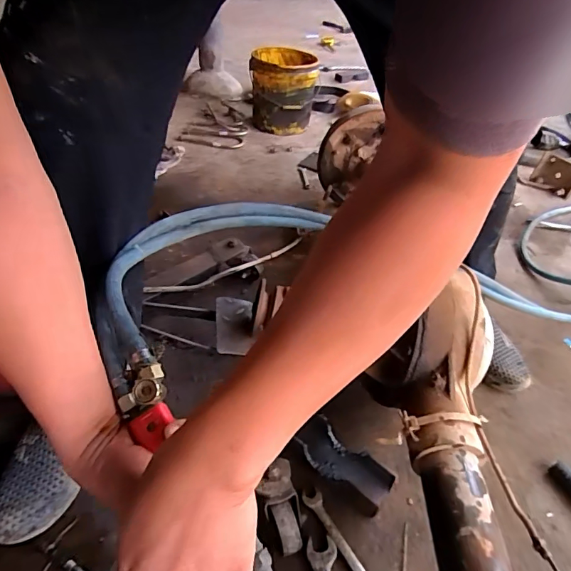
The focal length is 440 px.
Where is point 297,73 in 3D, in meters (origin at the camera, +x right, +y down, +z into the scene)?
(0.044, -0.745, 1.518)

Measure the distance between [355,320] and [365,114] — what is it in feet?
3.178

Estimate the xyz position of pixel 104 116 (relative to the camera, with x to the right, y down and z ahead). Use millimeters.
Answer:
(-184, -172, 455)

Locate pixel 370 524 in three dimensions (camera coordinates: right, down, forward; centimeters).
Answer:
(12.9, 35.7, 65.5)

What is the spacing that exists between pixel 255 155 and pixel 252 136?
0.125m

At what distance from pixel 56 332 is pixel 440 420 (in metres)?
0.452

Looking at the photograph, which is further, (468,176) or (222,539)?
(222,539)

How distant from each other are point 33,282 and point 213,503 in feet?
0.754

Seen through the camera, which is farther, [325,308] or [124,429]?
[124,429]

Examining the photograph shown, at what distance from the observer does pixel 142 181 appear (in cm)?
55.0

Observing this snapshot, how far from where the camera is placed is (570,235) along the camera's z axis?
3.999ft

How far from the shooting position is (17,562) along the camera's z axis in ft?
1.929

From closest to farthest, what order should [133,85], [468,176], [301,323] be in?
[468,176], [301,323], [133,85]

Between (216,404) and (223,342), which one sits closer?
(216,404)

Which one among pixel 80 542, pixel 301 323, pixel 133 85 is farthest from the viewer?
pixel 80 542

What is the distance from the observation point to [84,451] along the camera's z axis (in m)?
0.380

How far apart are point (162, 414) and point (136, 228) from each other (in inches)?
10.79

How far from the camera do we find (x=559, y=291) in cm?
106.5

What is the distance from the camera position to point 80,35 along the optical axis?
39.4 cm

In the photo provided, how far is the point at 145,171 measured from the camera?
54.9cm

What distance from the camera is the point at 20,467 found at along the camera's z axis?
58.5 centimetres

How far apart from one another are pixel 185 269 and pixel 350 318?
74.6 cm

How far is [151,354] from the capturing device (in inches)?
16.70
